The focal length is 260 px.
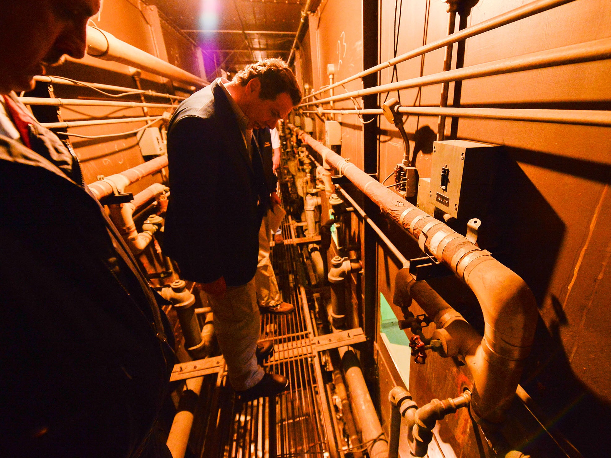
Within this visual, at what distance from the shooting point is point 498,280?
712 mm

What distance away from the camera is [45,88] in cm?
212

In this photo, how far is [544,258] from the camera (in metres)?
0.85

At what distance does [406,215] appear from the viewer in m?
1.25

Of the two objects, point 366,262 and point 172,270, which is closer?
point 366,262

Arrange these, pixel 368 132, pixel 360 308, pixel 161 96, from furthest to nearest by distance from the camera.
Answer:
pixel 161 96 → pixel 360 308 → pixel 368 132

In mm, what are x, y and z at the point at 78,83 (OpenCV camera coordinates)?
(-1980, -1273, 2284)

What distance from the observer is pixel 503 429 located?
1042 millimetres

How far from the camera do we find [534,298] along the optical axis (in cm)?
71

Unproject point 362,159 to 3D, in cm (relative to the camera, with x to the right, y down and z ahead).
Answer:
(56, -68, 251)

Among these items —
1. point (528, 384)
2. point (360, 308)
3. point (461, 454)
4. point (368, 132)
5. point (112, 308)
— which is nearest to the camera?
point (112, 308)

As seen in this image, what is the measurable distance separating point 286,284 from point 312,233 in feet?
4.89

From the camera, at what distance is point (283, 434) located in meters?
2.43

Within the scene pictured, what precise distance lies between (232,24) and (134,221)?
5052 mm

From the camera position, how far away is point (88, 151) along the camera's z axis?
2.71 metres

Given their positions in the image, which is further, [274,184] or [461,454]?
[274,184]

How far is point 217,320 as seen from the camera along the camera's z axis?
1959 mm

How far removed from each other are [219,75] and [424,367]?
454 inches

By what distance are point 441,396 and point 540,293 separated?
1169mm

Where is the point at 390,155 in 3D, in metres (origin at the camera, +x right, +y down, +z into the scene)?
(0.69, -0.60, 2.06)

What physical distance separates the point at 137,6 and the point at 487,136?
18.2 ft

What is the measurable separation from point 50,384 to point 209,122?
1292mm

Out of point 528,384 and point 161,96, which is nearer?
point 528,384
